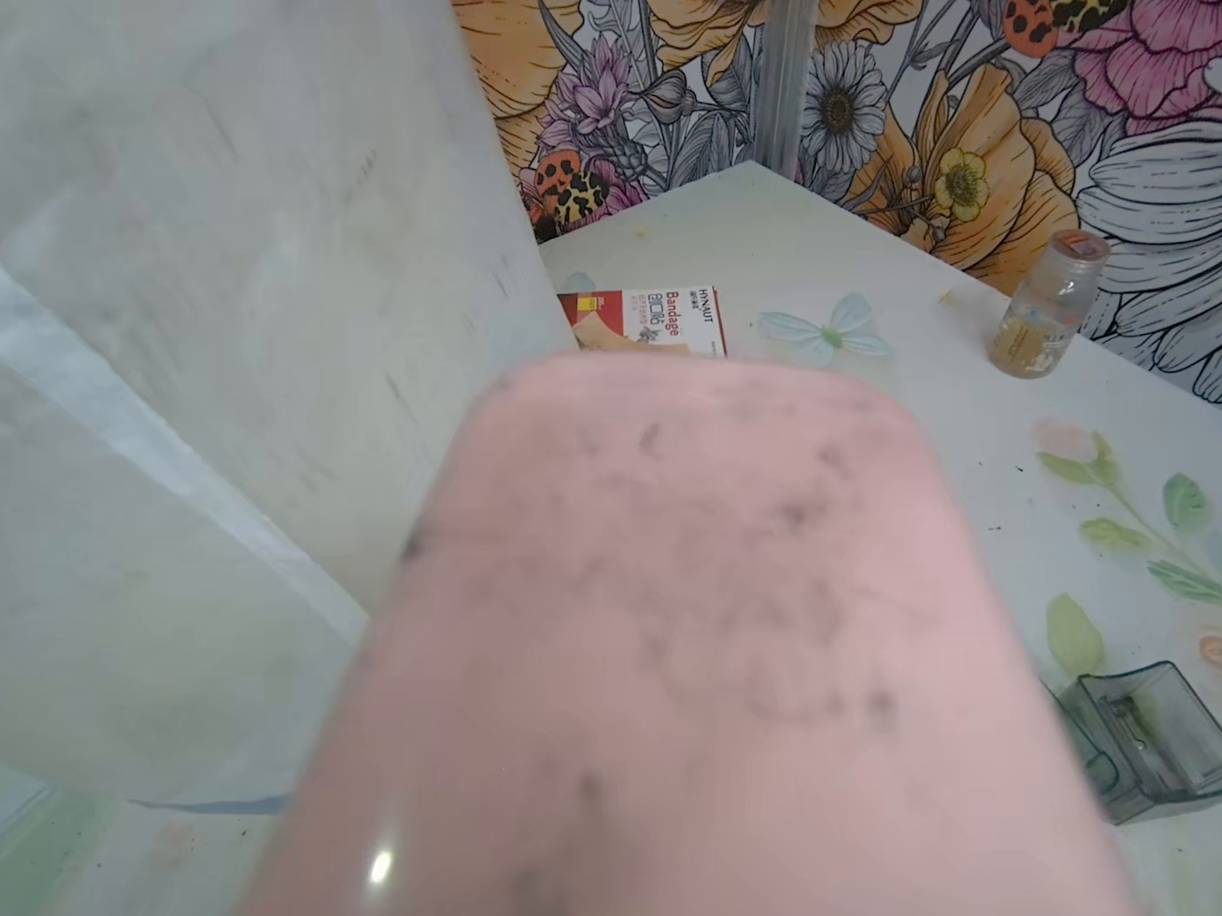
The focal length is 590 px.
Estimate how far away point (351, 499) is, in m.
0.152
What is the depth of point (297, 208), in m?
0.131
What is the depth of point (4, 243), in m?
0.091
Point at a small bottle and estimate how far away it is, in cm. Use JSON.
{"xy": [1045, 302], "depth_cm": 43.6}
